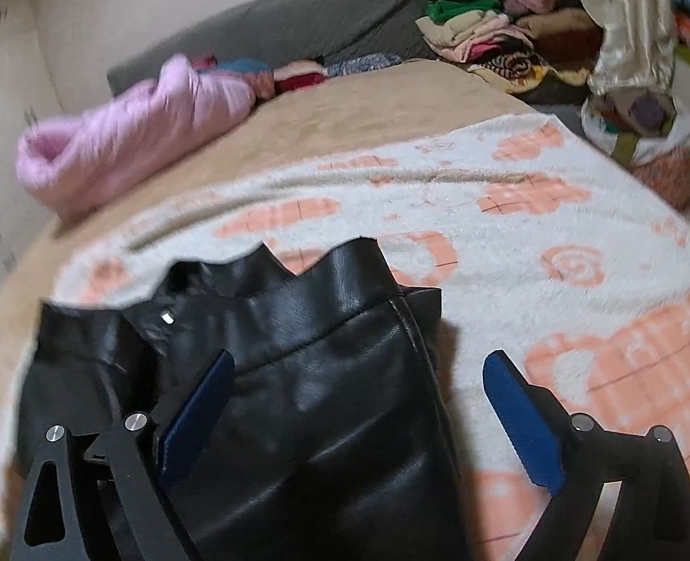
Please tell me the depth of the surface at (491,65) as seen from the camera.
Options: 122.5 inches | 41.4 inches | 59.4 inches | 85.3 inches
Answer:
41.4 inches
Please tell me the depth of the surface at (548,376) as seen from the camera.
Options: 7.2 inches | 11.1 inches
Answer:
7.2 inches
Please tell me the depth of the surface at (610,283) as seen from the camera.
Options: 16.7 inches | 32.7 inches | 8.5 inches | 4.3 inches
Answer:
8.5 inches
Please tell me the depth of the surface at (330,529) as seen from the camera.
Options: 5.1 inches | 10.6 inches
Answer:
5.1 inches
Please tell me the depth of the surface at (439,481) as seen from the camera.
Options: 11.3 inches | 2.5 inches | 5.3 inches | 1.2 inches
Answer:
5.3 inches
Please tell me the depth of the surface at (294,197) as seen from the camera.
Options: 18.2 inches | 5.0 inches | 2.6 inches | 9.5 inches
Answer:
18.2 inches
